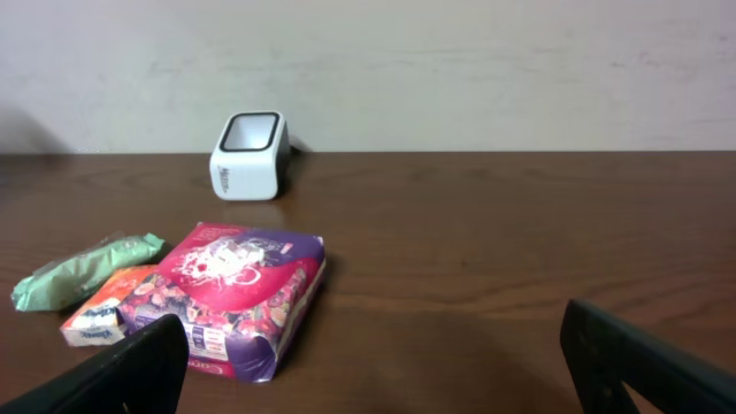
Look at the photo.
i need the depth for the teal packet
a) 16.8 centimetres
b) 62.9 centimetres
c) 122.0 centimetres
d) 32.5 centimetres
d) 32.5 centimetres
how far sideways is the teal packet from the tool tip
a) left by 26.7 centimetres
b) right by 26.7 centimetres
a) left by 26.7 centimetres
